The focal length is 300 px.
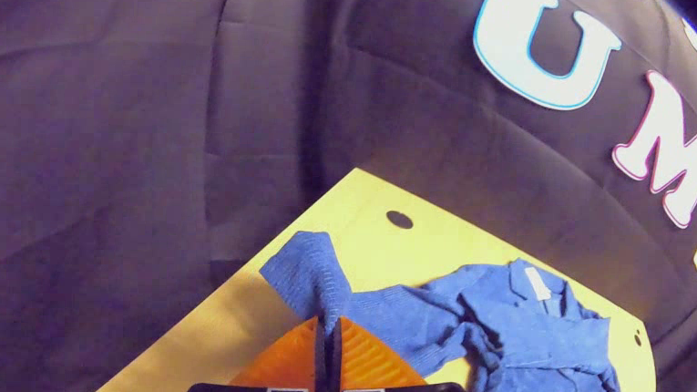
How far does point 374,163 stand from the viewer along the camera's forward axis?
2.085 ft

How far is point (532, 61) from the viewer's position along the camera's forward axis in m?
0.41

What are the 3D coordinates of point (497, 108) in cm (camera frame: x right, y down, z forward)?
(28.9, -19.8, 49.2)

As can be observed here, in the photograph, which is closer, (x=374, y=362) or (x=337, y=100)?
(x=374, y=362)

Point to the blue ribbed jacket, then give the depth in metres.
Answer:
(518, 359), 0.266 metres

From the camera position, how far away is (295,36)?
1.731 ft

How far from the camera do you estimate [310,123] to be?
0.65 meters

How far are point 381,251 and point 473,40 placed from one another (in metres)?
0.47

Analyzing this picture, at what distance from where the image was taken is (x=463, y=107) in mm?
516

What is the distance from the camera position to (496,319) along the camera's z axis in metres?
0.31

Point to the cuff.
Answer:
(304, 273)

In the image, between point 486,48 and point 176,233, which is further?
point 176,233

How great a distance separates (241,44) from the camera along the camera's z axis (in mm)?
495

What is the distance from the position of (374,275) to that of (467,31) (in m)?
0.51

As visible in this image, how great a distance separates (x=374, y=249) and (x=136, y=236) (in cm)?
51.2

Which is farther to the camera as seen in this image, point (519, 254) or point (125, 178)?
point (519, 254)

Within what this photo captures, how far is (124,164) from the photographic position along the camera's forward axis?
433 millimetres

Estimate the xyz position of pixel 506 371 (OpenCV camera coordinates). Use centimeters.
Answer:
(19.5, 22.9, 25.0)

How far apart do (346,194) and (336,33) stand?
379 millimetres
